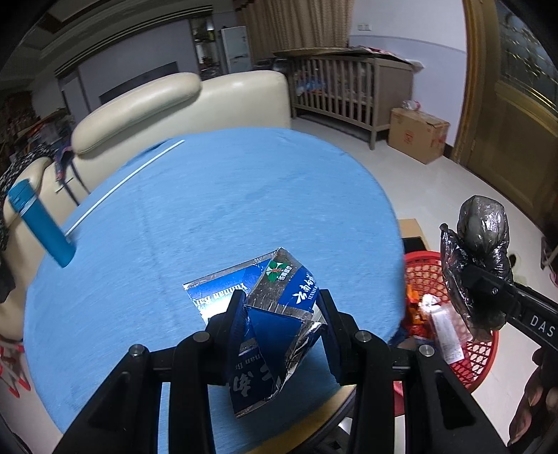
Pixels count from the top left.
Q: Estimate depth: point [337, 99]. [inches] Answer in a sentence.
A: Seen from the camera, point [337, 99] lies at a depth of 70.1 inches.
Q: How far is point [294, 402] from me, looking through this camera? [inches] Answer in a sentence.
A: From where the picture was taken, point [294, 402] is about 5.7 inches away.
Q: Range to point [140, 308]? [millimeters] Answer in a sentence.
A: The estimated depth of point [140, 308] from the camera is 226 millimeters.
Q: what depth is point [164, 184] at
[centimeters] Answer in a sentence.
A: From where the picture was taken, point [164, 184] is about 44.5 centimeters away.
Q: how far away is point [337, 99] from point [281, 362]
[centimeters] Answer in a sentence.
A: The 3D distance between point [281, 362] and point [337, 99] comes to 219.3 centimeters.
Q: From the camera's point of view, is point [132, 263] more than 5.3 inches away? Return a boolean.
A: true
